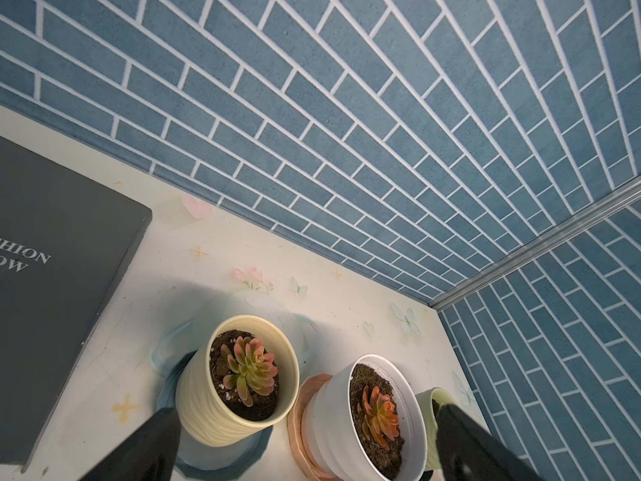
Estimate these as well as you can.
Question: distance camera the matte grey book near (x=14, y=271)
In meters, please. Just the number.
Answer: 0.234

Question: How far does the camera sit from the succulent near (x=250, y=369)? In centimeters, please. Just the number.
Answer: 25.8

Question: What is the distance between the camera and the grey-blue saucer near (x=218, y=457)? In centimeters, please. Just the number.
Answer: 27.5

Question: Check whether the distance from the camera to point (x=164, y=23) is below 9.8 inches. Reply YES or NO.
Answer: NO

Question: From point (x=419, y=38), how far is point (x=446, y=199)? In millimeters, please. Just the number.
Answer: 313

